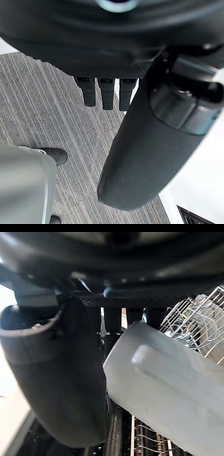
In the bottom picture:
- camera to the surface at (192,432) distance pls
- ~7.4 cm
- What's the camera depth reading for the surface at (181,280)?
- ~5.2 cm
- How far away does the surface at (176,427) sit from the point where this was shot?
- ~7.6 cm
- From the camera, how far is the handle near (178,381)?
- ~7.7 cm
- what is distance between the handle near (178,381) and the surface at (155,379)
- ~1.3 cm
